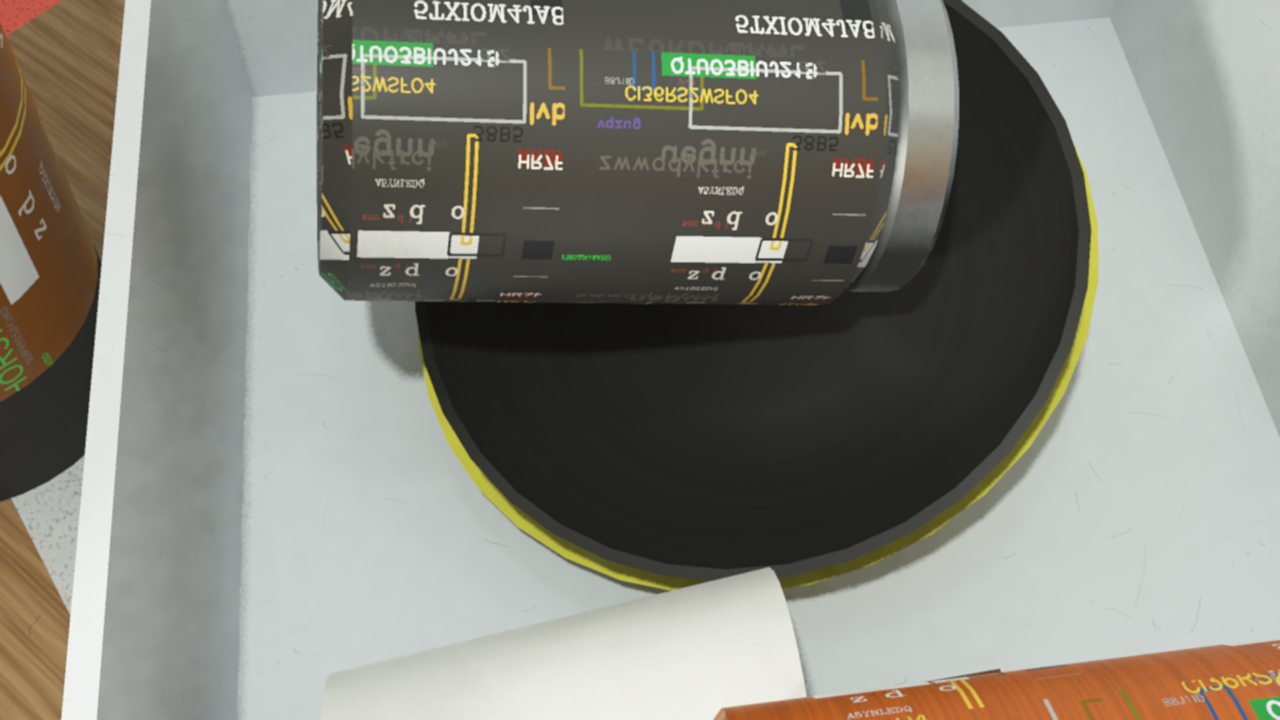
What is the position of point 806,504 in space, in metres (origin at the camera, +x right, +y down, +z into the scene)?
(0.042, 0.037, 0.435)

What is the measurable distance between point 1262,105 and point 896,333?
11.9cm

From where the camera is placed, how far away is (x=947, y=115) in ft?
1.288

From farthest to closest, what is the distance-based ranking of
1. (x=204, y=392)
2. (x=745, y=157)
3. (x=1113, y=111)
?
(x=1113, y=111) > (x=204, y=392) > (x=745, y=157)

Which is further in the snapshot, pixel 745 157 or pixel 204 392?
pixel 204 392

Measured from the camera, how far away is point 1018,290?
1.433 ft

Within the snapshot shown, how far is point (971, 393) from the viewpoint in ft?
1.422

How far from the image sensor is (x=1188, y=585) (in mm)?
450

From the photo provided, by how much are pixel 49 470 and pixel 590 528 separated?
159 mm

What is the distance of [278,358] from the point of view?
49.8cm

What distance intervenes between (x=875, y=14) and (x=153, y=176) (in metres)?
0.171

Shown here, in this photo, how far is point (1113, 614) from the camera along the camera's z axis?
0.445 m

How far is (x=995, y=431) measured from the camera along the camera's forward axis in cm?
41.5

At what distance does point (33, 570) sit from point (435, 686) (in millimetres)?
159

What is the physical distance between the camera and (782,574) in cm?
40.8

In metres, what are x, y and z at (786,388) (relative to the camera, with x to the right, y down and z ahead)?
(0.039, 0.008, 0.457)

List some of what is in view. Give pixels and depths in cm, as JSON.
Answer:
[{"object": "jar", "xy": [631, 148], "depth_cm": 37.6}]

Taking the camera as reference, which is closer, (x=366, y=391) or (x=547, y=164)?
(x=547, y=164)
